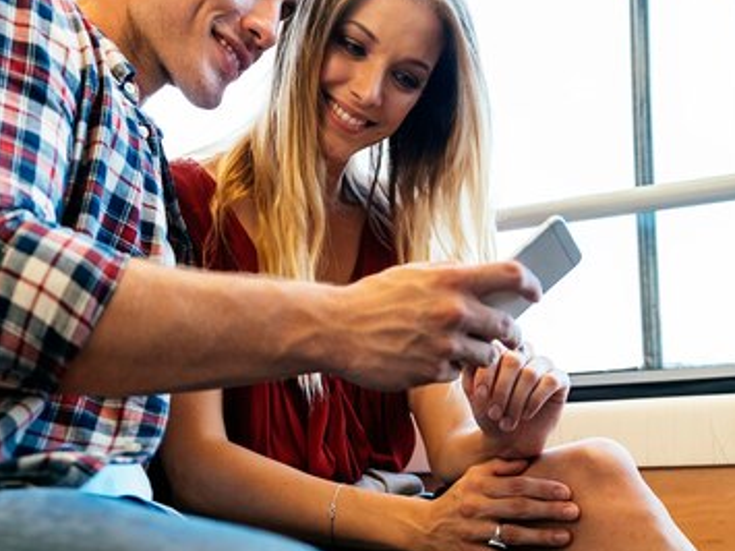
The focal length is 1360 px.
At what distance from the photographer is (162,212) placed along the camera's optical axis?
89 cm

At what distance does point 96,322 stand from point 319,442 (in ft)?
1.91

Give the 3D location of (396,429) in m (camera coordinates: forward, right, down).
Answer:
(1.33, 0.03, 0.15)

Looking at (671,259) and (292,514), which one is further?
(671,259)

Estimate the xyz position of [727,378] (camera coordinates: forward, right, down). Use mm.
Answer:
(1476, 386, 110)

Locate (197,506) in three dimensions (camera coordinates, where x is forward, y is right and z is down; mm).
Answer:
(1119, -139, 189)

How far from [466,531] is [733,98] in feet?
2.30

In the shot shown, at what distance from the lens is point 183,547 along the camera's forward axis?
572 mm

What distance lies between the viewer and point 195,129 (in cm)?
210

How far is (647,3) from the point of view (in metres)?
1.60

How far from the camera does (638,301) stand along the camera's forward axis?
1571mm

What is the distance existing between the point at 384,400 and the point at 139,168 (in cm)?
52

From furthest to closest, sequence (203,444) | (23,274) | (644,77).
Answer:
(644,77), (203,444), (23,274)

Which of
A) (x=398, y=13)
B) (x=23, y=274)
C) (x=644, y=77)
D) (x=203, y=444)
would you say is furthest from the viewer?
(x=644, y=77)

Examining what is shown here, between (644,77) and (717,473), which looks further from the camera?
(644,77)

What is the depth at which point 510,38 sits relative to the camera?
1721 mm

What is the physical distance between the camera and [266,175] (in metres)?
1.28

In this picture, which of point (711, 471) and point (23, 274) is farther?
point (711, 471)

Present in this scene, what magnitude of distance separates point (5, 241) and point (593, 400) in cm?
100

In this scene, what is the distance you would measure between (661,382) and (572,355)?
13 cm

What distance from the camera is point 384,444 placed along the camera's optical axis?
1.32 metres

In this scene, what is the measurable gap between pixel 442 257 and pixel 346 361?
66 centimetres

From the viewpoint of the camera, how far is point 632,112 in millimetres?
1605
